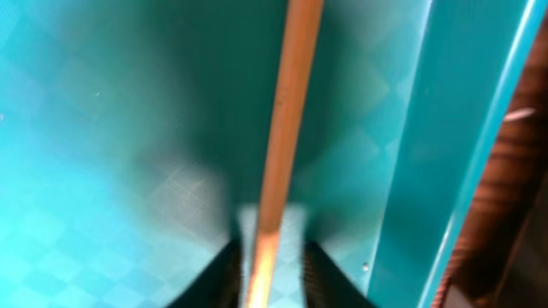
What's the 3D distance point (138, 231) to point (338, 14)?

8.3 centimeters.

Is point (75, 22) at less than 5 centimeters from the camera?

No.

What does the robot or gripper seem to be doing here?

It seems to be picking up or placing a thin stick on a patterned surface.

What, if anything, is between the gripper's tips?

A thin, wood-coloured stick

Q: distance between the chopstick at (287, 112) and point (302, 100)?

0.5 centimeters.

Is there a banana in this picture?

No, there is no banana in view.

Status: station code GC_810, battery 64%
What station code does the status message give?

GC_810

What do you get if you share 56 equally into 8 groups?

Each group gets 7.

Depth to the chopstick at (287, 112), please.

6.8 centimeters.

